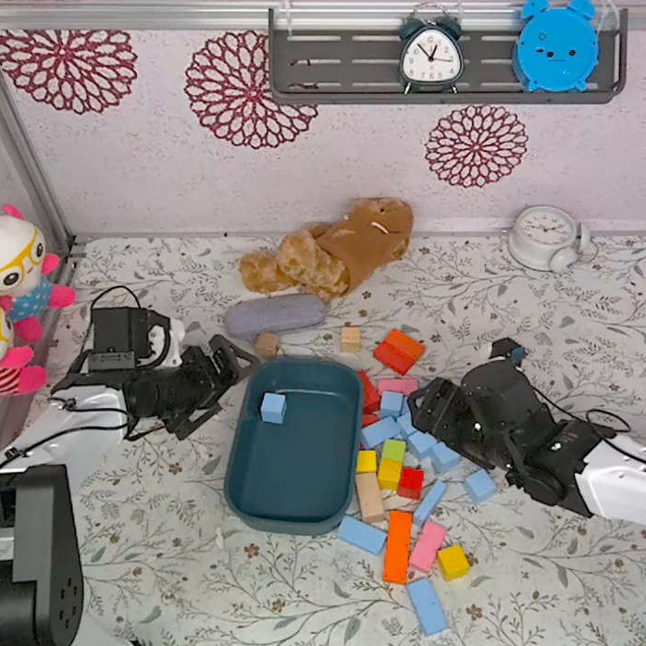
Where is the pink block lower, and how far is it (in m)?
(433, 536), 0.889 m
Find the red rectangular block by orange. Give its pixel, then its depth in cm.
(397, 352), 107.4 cm
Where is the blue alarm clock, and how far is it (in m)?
(557, 45), 0.916 m
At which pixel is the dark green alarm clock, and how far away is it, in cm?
(430, 51), 91.7 cm
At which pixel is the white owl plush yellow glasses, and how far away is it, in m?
(7, 256), 0.954 m
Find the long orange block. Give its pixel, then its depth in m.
(400, 540), 0.880 m
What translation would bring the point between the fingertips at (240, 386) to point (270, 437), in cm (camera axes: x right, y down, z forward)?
3.3, 8.0, 6.1
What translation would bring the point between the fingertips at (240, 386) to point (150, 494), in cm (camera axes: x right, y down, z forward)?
-12.3, 14.8, 0.9
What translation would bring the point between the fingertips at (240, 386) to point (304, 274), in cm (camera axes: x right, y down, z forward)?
7.9, -15.4, 9.7
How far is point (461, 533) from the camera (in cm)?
89.6
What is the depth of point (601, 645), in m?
0.811
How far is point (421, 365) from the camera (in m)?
1.065
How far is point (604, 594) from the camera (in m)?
0.852
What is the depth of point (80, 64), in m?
1.023
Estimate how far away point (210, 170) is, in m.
1.172
